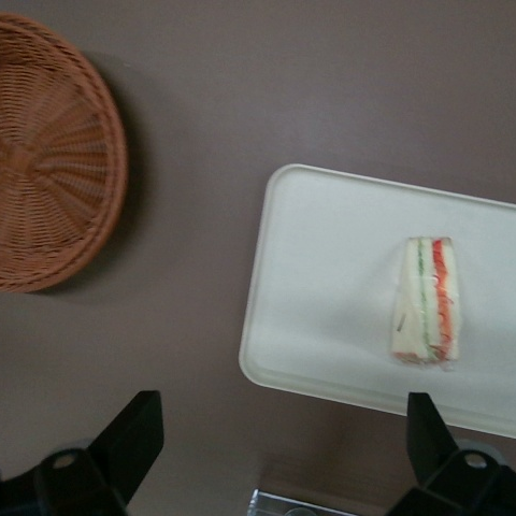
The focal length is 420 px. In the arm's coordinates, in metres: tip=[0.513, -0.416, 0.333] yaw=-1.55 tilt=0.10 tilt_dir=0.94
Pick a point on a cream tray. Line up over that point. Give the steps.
Cream tray: pixel (327, 280)
Where the gripper would land: (330, 279)
Offset right in the image ≈ -0.003 m
Offset up in the image ≈ -0.001 m
Image right, in the arm's axes = (cos(yaw), sin(yaw)) = (cos(-1.55), sin(-1.55)) = (0.021, -1.000)
Image up, in the arm's axes = (-sin(yaw), cos(yaw)) = (1.000, 0.021)
Move = offset right * image right + offset up * image up = -0.003 * (0.021, -1.000) + (-0.001) * (1.000, 0.021) = (-0.001, 0.003) m
Target = tip + move = (0.513, -0.416) + (-0.001, 0.003) = (0.512, -0.413) m
Distance to move = sqrt((-0.001)^2 + 0.003^2) = 0.003 m
Lined up to begin with (within 0.02 m)? 0.003 < 0.02, so yes
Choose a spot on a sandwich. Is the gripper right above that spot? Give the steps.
Sandwich: pixel (428, 301)
Where the gripper would land: (330, 279)
Offset right in the image ≈ 0.104 m
Offset up in the image ≈ -0.015 m
Image right, in the arm's axes = (cos(yaw), sin(yaw)) = (cos(-1.55), sin(-1.55)) = (0.021, -1.000)
Image up, in the arm's axes = (-sin(yaw), cos(yaw)) = (1.000, 0.021)
Move = offset right * image right + offset up * image up = 0.104 * (0.021, -1.000) + (-0.015) * (1.000, 0.021) = (-0.013, -0.104) m
Target = tip + move = (0.513, -0.416) + (-0.013, -0.104) = (0.500, -0.520) m
Distance to move = sqrt((-0.013)^2 + (-0.104)^2) = 0.105 m
Lined up (within 0.02 m)? 0.105 >= 0.02, so no
